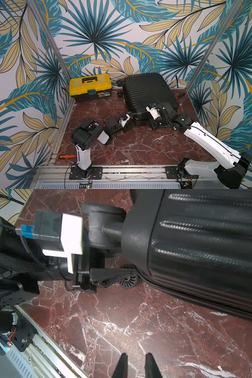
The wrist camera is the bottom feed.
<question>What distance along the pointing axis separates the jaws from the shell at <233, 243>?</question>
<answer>2.3 cm</answer>
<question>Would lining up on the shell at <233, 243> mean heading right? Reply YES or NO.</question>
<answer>YES</answer>
